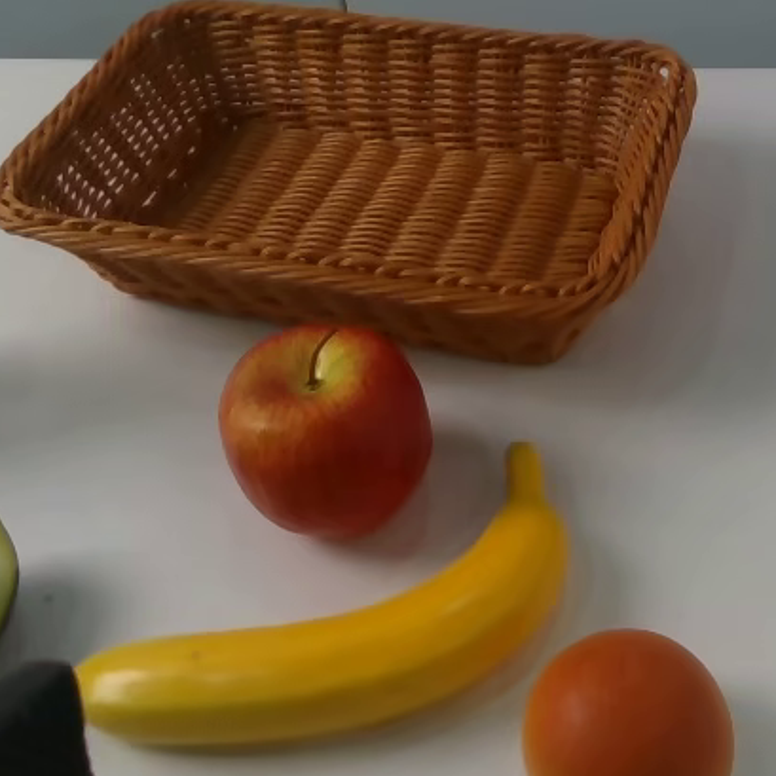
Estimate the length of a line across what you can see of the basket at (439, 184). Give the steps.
Physical size ≈ 28.8 cm
Edges: (19, 144), (660, 211)
Apparent size = sqrt((660 - 19)^2 + (211 - 144)^2) = 644 px
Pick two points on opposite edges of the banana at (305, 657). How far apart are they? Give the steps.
Physical size ≈ 16.3 cm
Edges: (137, 742), (565, 528)
Apparent size = sqrt((565 - 137)^2 + (742 - 528)^2) = 479 px
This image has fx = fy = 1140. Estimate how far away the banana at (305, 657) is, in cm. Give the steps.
Depth = focal length * physical size / apparent size = 1140 * 16.3 / 479 = 38.8 cm
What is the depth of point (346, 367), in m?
0.417
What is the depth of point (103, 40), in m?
0.806
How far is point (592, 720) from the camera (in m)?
0.342
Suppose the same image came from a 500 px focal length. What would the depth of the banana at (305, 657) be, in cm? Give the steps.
Depth = focal length * physical size / apparent size = 500 * 16.3 / 479 = 17.0 cm
